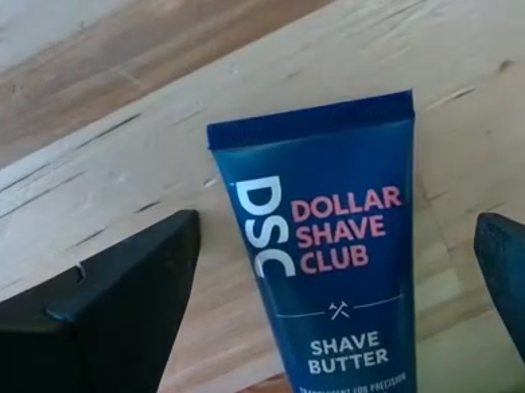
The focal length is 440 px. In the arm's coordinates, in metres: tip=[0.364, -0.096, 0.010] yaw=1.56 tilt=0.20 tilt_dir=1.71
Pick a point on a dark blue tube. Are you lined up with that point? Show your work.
Dark blue tube: pixel (314, 163)
Going straight down, the gripper lands at: (335, 235)
Offset right in the picture ≈ -0.007 m
Offset up in the picture ≈ 0.022 m
Picture right, in the arm's axes = (cos(yaw), sin(yaw)) = (cos(1.56), sin(1.56)) = (0.011, 1.000)
Picture up, in the arm's axes = (-sin(yaw), cos(yaw)) = (-1.000, 0.011)
Move = offset right × picture right + offset up × picture up = -0.007 × (0.011, 1.000) + 0.022 × (-1.000, 0.011) = (-0.022, -0.007) m
Goal = tip + move = (0.364, -0.096) + (-0.022, -0.007) = (0.342, -0.103) m
Distance to move = √((-0.022)² + (-0.007)²) = 0.023 m
Lined up (within 0.02 m)? 0.023 ≥ 0.02, so no
